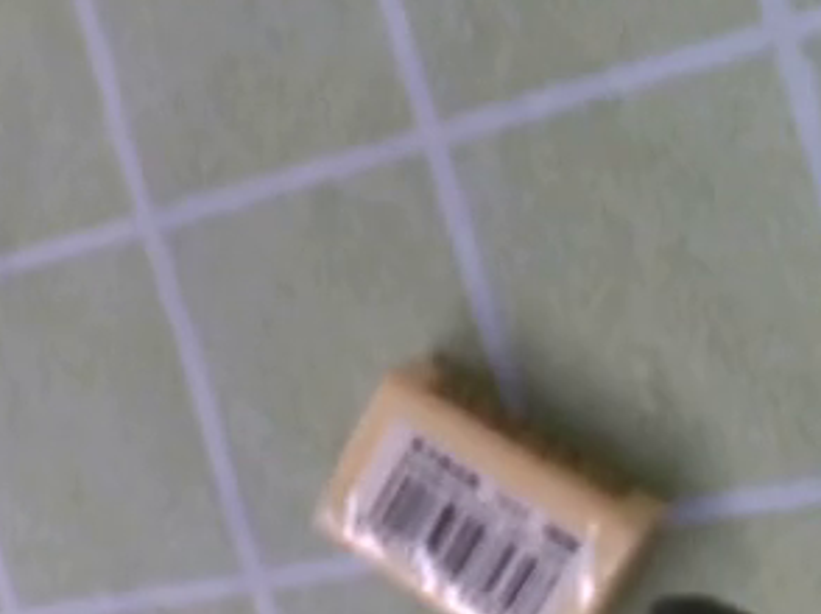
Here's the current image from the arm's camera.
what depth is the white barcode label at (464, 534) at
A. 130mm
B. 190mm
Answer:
B. 190mm
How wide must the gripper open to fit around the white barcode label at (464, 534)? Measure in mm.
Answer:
14mm
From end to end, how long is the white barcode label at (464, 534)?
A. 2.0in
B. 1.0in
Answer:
B. 1.0in
